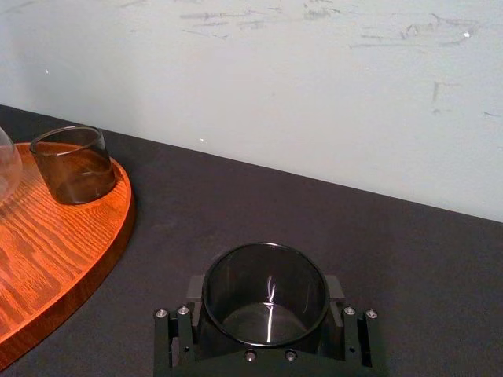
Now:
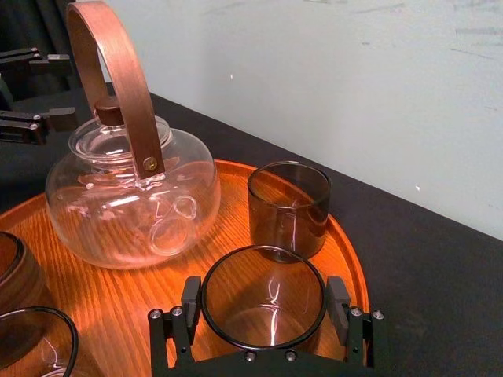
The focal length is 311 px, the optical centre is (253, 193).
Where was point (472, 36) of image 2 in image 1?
[190, 20]
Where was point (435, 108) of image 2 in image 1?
[189, 75]
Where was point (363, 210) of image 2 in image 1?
[158, 162]
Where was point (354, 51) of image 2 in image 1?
[128, 38]
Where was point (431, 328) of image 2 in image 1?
[180, 221]
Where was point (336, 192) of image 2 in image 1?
[141, 153]
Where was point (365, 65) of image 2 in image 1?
[139, 48]
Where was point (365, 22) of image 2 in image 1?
[127, 14]
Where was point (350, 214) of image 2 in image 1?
[146, 166]
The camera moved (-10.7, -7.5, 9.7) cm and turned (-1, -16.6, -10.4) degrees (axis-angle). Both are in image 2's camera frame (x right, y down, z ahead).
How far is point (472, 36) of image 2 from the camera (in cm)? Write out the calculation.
In image 1: (190, 20)
Lens distortion: small
With the camera's turn undone = (190, 20) rotated by (1, 16.6, 10.4) degrees = (313, 13)
Parallax in x = 313 - 472 = -159 px
Pixels from centre = 313 - 253 = 60 px
Depth = (focal length · move right - pixels from centre · move ahead) / parallax = (311 · (-10.7) - 60 · 9.7) / (-159) = (-3327.7 - 582) / (-159) = -3909.7 / (-159) = 24.6 cm
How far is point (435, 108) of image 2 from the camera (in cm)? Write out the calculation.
In image 1: (189, 75)
Lens distortion: small
With the camera's turn undone = (189, 75) rotated by (1, 16.6, 10.4) degrees = (302, 68)
Parallax in x = 302 - 435 = -133 px
Pixels from centre = 302 - 253 = 49 px
Depth = (focal length · move right - pixels from centre · move ahead) / parallax = (311 · (-10.7) - 49 · 9.7) / (-133) = (-3327.7 - 475.3) / (-133) = -3803 / (-133) = 28.6 cm
